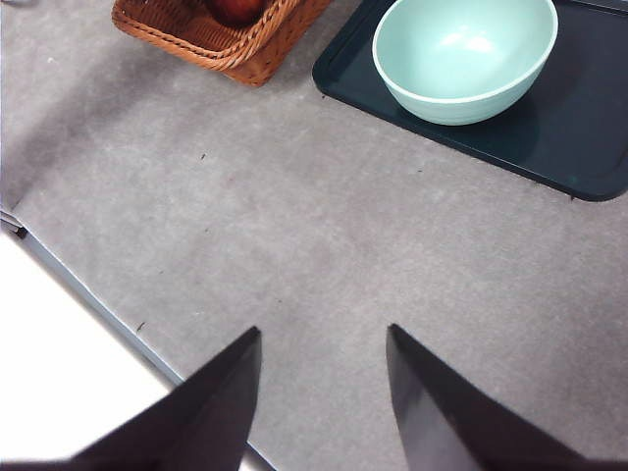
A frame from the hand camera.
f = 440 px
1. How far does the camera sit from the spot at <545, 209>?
around 29.8 cm
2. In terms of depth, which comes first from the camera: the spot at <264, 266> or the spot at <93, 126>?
the spot at <264, 266>
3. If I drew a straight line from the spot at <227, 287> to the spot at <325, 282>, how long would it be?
around 7.9 cm
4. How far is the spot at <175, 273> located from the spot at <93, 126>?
around 21.9 cm
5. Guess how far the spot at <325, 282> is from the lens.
around 32.1 cm
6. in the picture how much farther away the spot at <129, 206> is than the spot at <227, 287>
around 6.6 cm
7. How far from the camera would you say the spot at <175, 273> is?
around 36.4 cm
